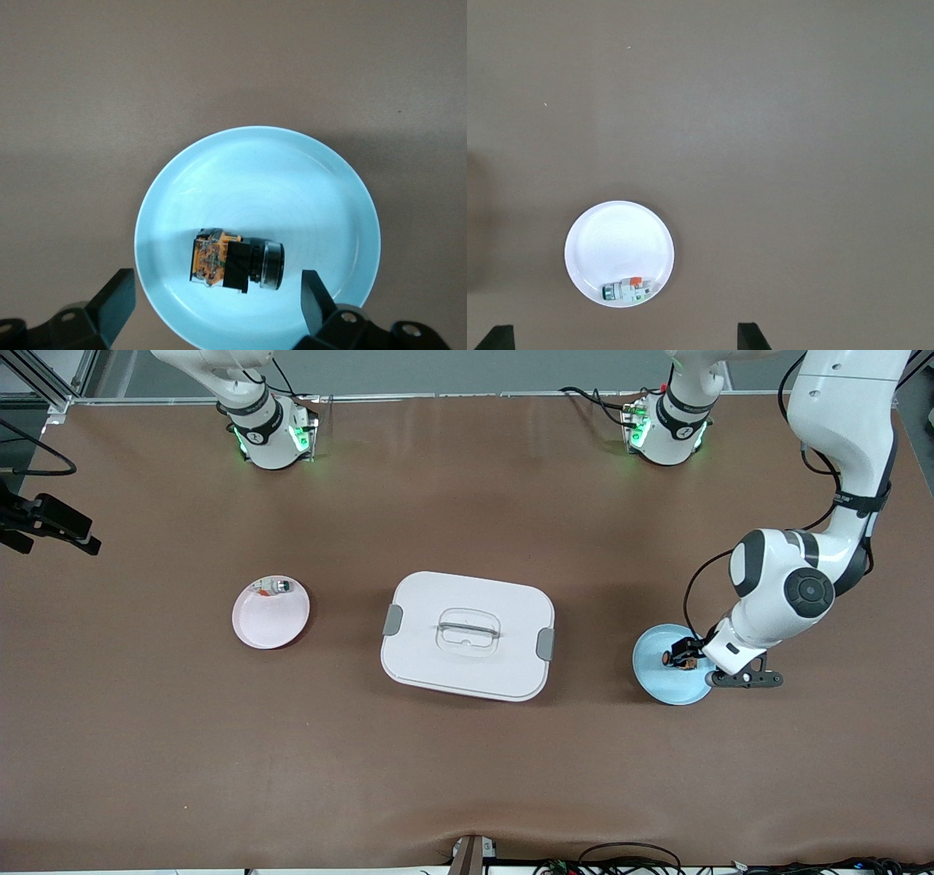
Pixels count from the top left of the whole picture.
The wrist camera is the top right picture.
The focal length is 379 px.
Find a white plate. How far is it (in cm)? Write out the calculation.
Pixel: (620, 241)
Opposite edges: (564, 254), (674, 254)
Size in pixels = 674 - 564 = 110 px
True size: about 18.3 cm
Depth = focal length * true size / size in pixels = 379 * 18.3 / 110 = 63.1 cm
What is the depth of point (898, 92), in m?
0.613
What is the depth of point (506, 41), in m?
0.619
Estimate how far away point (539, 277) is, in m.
0.659
